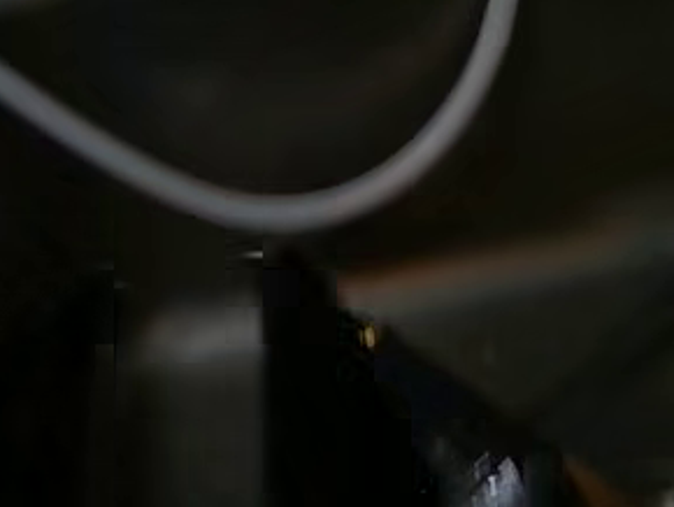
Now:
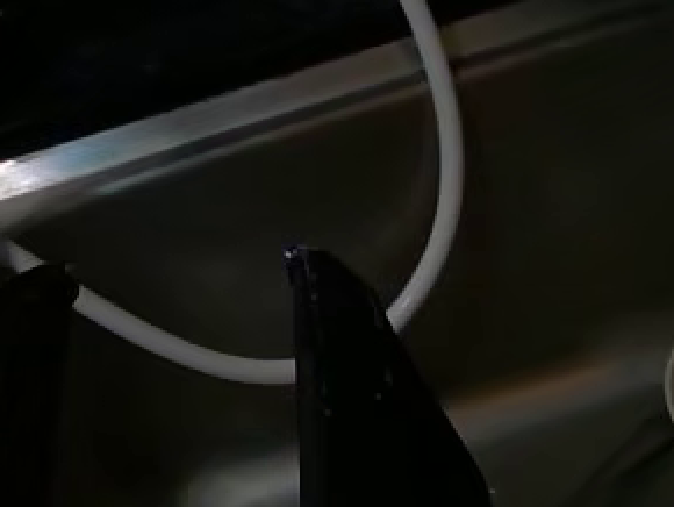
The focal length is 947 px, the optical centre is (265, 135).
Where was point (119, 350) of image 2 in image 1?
[86, 172]
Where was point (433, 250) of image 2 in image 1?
[466, 87]
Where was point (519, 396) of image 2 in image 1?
[526, 255]
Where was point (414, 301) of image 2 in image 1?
[437, 144]
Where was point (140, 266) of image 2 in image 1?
[116, 74]
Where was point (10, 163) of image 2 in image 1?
out of view
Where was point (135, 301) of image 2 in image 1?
[107, 115]
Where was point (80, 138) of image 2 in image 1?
out of view
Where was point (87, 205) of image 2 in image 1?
out of view
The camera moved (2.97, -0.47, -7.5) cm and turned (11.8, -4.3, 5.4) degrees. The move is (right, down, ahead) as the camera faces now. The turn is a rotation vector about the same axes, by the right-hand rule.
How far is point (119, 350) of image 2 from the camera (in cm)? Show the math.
Same point in image 1: (86, 172)
Lens distortion: small
With the camera's turn undone = (86, 172) rotated by (-11.8, 4.3, -5.4) degrees = (168, 384)
Disparity in x = 168 - 119 = 49 px
Pixels from centre = 168 - 265 = -97 px
Depth = (focal length × move right - pixels from centre × move ahead) / disparity = (947 × 2.97 - (-97) × (-7.5)) / 49 = (2812.59 - 727.5) / 49 = 2085.09 / 49 = 42.6 cm
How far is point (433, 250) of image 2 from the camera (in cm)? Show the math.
Same point in image 1: (466, 87)
Lens distortion: small
With the camera's turn undone = (466, 87) rotated by (-11.8, 4.3, -5.4) degrees = (548, 261)
Disparity in x = 548 - 433 = 115 px
Pixels from centre = 548 - 265 = 283 px
Depth = (focal length × move right - pixels from centre × move ahead) / disparity = (947 × 2.97 - 283 × (-7.5)) / 115 = (2812.59 - (-2122.5)) / 115 = 4935.09 / 115 = 42.9 cm
